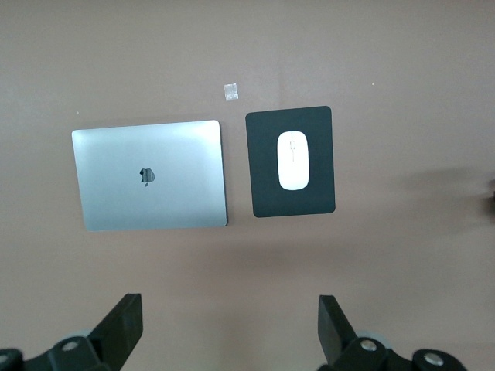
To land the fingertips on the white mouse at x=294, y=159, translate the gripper ten centimetres right, eight centimetres up and forty-three centimetres forward.
